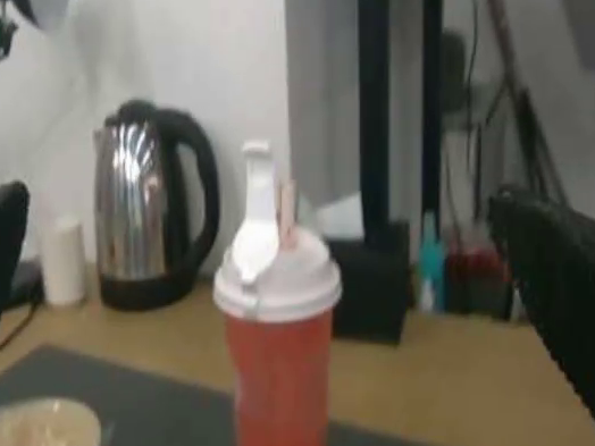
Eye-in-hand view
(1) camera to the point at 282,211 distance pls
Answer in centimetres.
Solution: approximately 37.5 cm
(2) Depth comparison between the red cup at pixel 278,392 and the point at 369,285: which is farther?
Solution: the point at 369,285
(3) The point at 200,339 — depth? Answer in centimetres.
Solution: approximately 74.2 cm
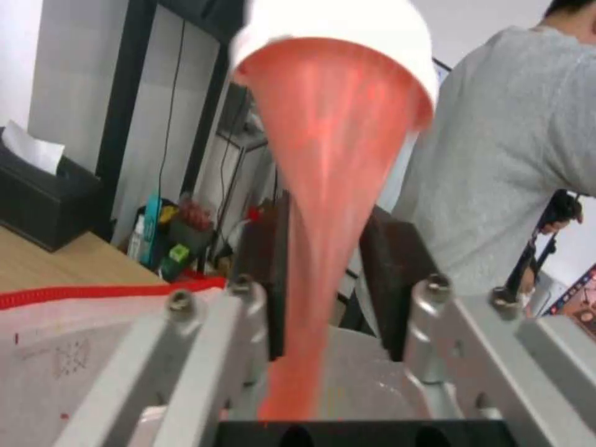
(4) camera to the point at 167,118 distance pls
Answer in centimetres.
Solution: approximately 106.8 cm
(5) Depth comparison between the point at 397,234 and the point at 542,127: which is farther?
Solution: the point at 542,127
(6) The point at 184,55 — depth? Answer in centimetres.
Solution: approximately 100.8 cm
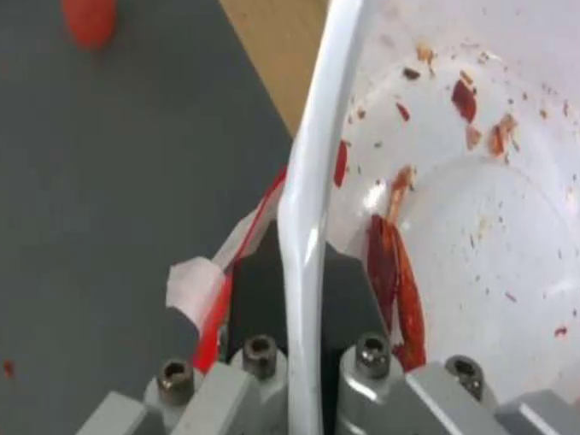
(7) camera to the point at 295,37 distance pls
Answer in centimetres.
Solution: approximately 59.9 cm
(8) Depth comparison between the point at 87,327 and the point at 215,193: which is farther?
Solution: the point at 215,193
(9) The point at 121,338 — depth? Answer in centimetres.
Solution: approximately 40.1 cm
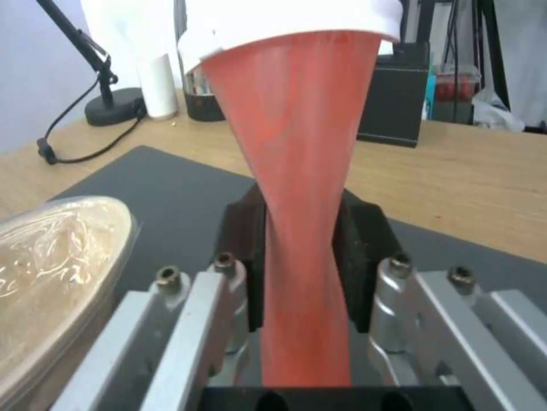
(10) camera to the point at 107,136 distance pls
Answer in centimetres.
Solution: approximately 56.6 cm
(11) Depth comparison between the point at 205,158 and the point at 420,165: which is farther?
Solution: the point at 205,158
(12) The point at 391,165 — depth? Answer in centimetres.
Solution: approximately 39.4 cm
